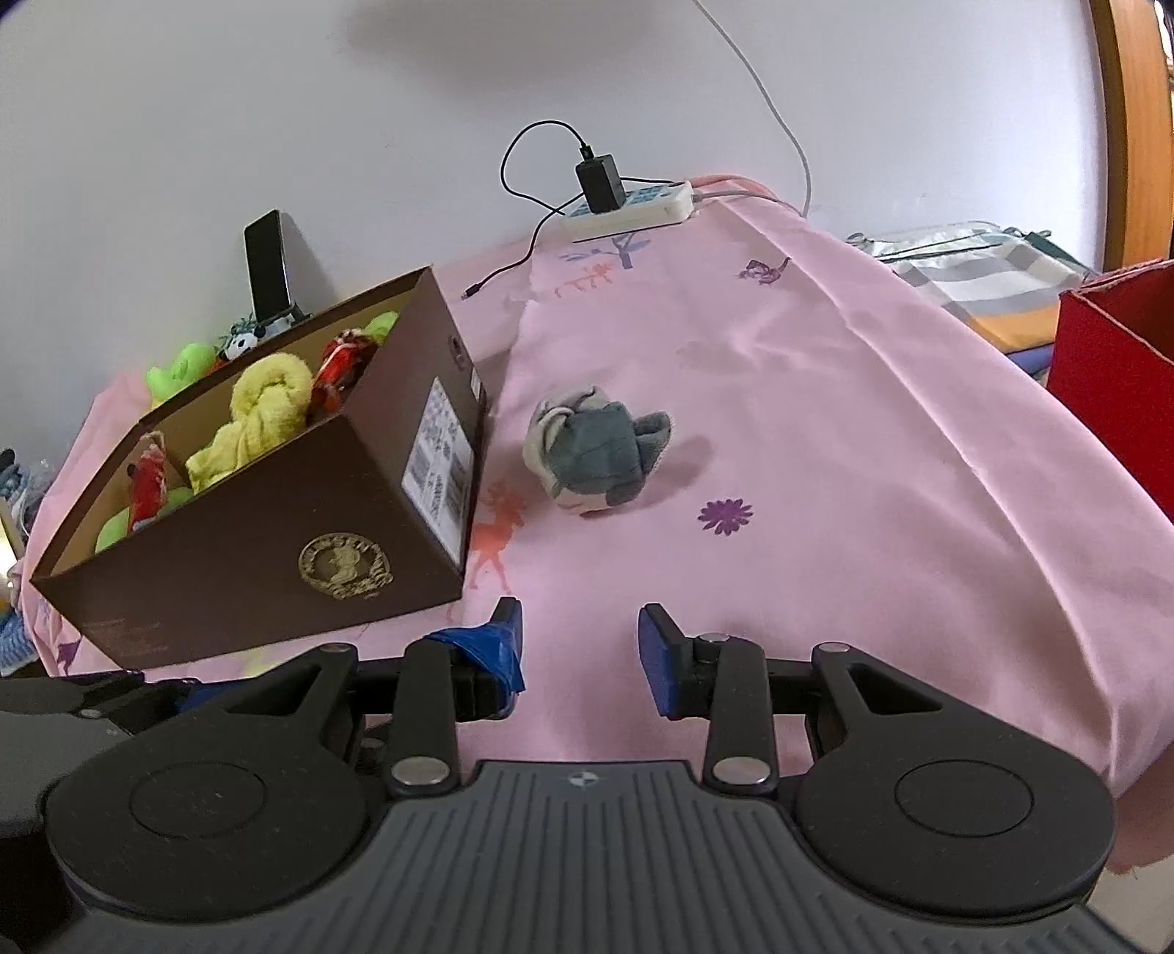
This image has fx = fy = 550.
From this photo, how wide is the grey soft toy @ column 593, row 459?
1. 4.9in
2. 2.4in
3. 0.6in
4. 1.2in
2
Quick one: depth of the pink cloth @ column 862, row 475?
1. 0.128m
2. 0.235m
2
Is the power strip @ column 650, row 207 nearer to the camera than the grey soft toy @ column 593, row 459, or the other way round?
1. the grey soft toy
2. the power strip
1
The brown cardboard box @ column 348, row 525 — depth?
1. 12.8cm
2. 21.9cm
2
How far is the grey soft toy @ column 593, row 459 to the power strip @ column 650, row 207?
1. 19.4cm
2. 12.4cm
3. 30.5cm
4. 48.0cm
4
